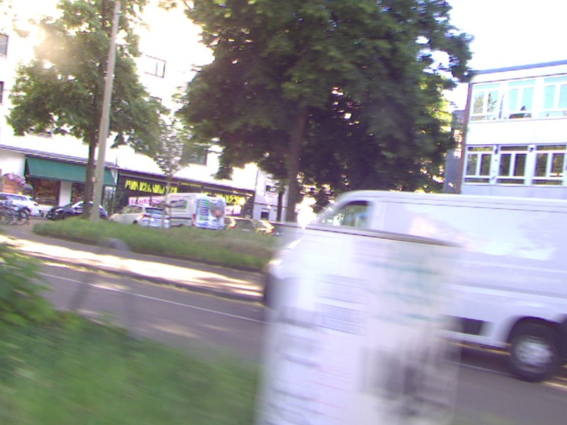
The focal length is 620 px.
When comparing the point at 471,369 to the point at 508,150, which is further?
the point at 508,150

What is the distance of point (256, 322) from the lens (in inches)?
378

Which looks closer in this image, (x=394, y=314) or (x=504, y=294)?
(x=394, y=314)

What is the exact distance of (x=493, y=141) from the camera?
3705 cm

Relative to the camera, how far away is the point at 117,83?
106ft

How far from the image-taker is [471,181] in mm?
39018

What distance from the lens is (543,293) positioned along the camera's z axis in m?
7.22

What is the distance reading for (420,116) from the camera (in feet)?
52.6

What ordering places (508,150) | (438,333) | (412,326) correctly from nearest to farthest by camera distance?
(412,326)
(438,333)
(508,150)

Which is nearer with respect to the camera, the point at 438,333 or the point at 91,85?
the point at 438,333

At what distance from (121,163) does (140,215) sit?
687 inches

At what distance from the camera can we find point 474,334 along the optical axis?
7.57m

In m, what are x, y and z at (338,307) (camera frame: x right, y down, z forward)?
(0.23, 0.37, 2.53)

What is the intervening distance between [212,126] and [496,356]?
41.5 feet

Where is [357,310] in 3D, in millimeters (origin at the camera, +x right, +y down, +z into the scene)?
(302, 383, 2480)

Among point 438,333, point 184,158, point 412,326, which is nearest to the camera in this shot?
point 412,326

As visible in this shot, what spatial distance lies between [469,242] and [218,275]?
28.9 feet

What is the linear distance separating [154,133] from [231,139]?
6.99 m

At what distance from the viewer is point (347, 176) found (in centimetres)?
1992

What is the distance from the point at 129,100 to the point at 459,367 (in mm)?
25600

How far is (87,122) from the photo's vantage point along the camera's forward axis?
29390 millimetres

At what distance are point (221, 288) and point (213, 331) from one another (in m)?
5.30

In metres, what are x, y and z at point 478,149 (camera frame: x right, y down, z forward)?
(12.33, -3.78, 38.53)
